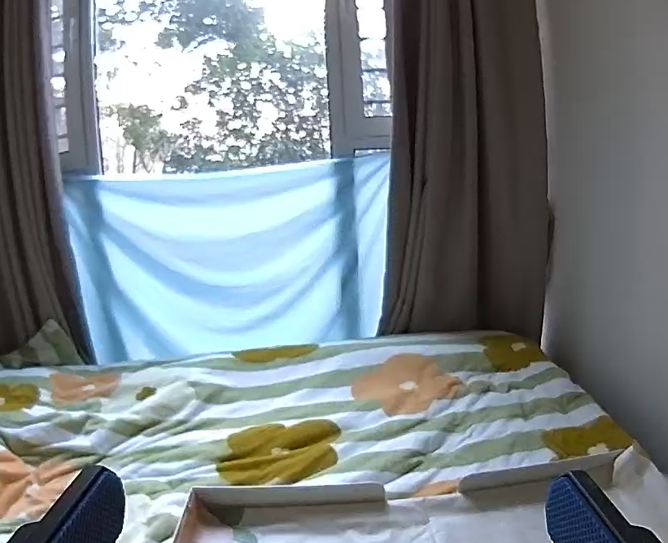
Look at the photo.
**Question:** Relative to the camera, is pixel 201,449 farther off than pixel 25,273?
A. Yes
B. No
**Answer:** B. No

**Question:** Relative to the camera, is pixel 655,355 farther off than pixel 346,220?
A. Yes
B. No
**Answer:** B. No

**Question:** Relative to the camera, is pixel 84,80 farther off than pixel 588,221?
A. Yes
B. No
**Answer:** A. Yes

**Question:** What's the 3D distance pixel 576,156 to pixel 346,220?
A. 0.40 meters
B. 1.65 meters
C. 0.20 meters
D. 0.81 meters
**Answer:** D. 0.81 meters

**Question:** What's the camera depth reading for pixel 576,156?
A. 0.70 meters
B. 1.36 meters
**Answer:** B. 1.36 meters

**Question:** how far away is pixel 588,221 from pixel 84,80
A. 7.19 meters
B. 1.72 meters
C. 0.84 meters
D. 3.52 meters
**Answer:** B. 1.72 meters

